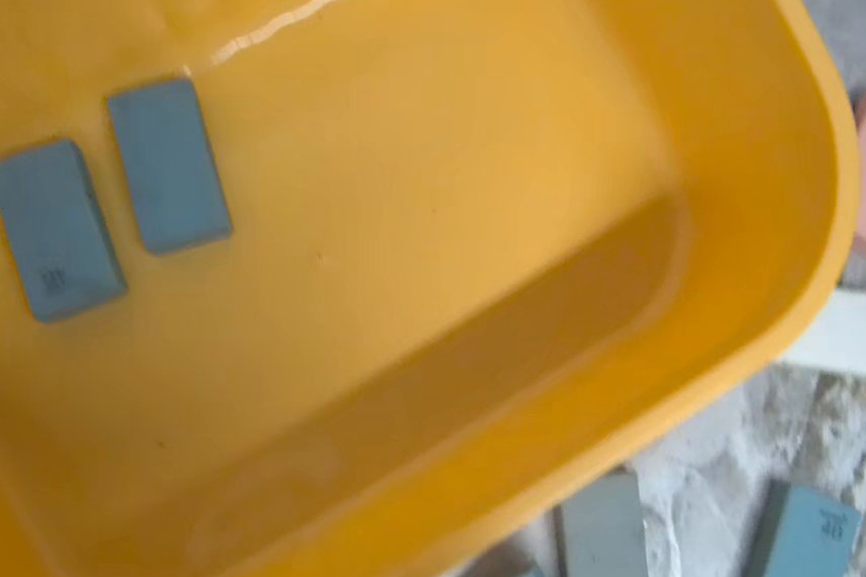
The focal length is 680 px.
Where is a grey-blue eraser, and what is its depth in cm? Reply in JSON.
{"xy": [181, 208], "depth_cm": 19.2}
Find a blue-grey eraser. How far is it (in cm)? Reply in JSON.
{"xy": [45, 195], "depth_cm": 19.1}
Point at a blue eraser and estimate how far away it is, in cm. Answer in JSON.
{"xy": [802, 546], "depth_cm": 20.4}
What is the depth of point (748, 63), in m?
0.169
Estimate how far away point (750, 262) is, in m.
0.181
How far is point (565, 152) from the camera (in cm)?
21.3
